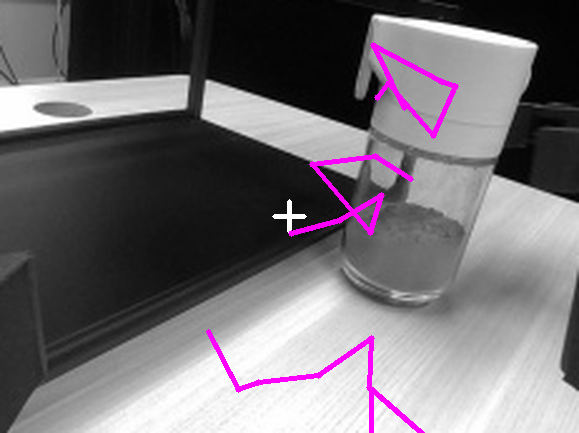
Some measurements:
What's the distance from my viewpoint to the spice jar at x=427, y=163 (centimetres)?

Roughly 24.5 cm

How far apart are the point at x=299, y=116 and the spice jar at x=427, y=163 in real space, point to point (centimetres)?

Roughly 37.6 cm

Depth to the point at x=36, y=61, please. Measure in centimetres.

Roughly 171.8 cm

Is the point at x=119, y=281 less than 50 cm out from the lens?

Yes

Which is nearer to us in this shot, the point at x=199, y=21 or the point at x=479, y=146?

The point at x=479, y=146

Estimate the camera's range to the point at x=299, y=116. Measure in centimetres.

Roughly 60.7 cm

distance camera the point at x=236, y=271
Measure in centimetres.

Roughly 26.9 cm

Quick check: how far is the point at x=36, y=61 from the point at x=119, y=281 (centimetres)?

Roughly 173.1 cm

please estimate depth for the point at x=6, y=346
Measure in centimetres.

Roughly 7.4 cm

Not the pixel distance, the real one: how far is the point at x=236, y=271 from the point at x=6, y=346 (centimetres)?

Roughly 19.5 cm

